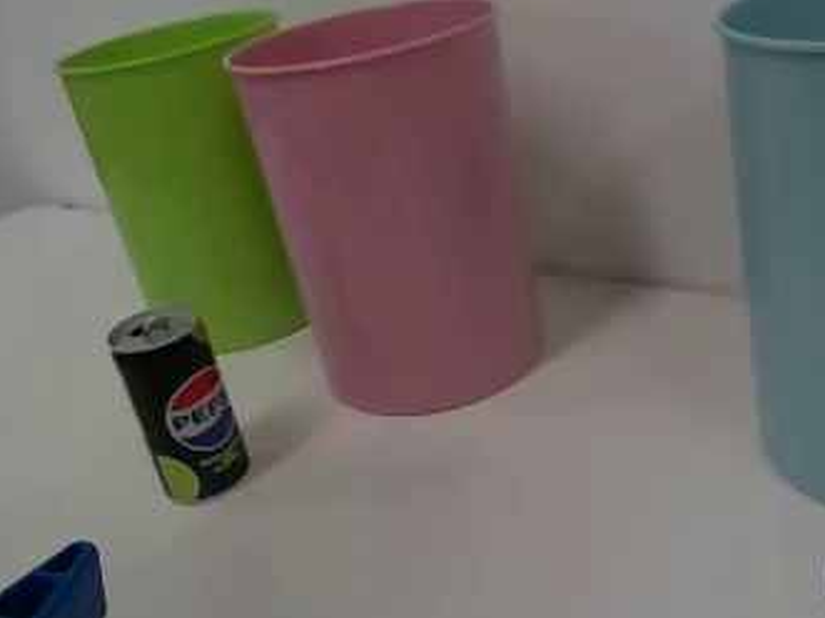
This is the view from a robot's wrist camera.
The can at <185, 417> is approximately 1.9 in in width.
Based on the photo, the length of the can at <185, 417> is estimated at 4.4 in.
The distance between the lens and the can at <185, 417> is 21.1 in.
